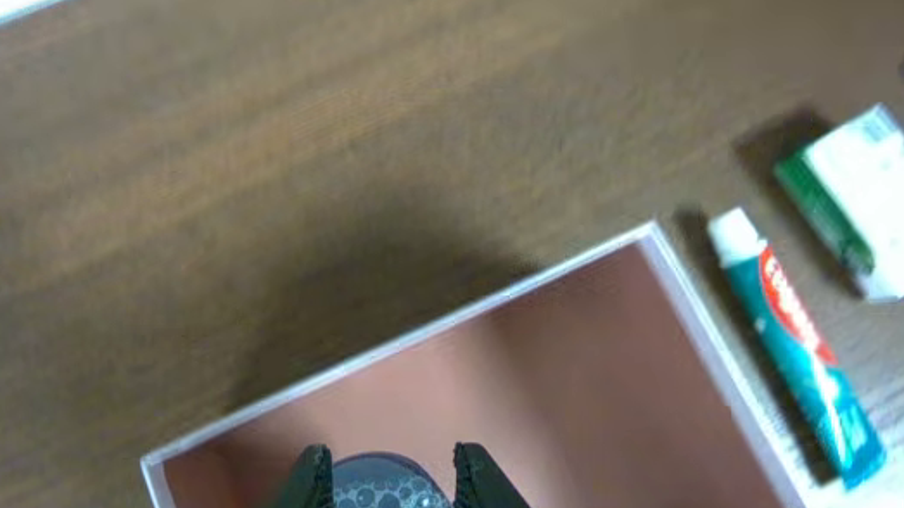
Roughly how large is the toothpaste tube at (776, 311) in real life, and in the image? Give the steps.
Physical size ≈ 14.4 cm
Endpoints: (722, 216), (869, 474)
Size in pixels = √((869 − 722)² + (474 − 216)²) = 297 px
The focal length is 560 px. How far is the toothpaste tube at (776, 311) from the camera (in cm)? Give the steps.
Distance from the camera = focal length × physical size ÷ size in pixels = 560 × 14.4 ÷ 297 = 27.2 cm
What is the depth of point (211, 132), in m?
0.296
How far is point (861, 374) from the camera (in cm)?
28.8
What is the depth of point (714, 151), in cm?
30.9
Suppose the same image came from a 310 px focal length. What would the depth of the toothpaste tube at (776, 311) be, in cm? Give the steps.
Distance from the camera = focal length × physical size ÷ size in pixels = 310 × 14.4 ÷ 297 = 15.0 cm
